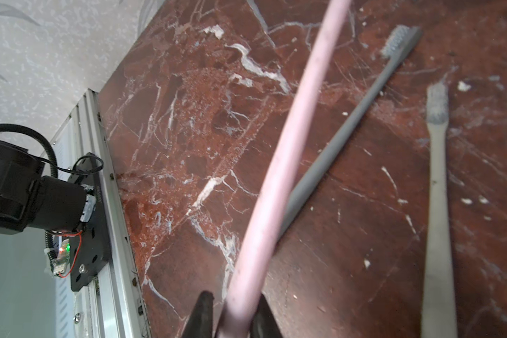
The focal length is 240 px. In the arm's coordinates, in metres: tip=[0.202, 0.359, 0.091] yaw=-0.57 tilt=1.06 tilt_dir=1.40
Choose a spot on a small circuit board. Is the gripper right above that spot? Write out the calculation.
Small circuit board: at (61, 251)
Spot straight below the gripper: (302, 300)
Error right in the image ≈ -0.334 m
Error up in the image ≈ 0.053 m
Image right, in the arm's axes = (cos(yaw), sin(yaw)) = (cos(-0.57), sin(-0.57)) = (0.842, -0.540)
Image up, in the arm's axes = (-sin(yaw), cos(yaw)) = (0.540, 0.842)
Move = error right × image right + error up × image up = -0.334 × (0.842, -0.540) + 0.053 × (0.540, 0.842) = (-0.253, 0.225) m
Goal = tip + move = (0.202, 0.359) + (-0.253, 0.225) = (-0.051, 0.584) m
Length of the move = √((-0.253)² + 0.225²) = 0.339 m
Lined up (within 0.02 m)? 0.339 ≥ 0.02, so no
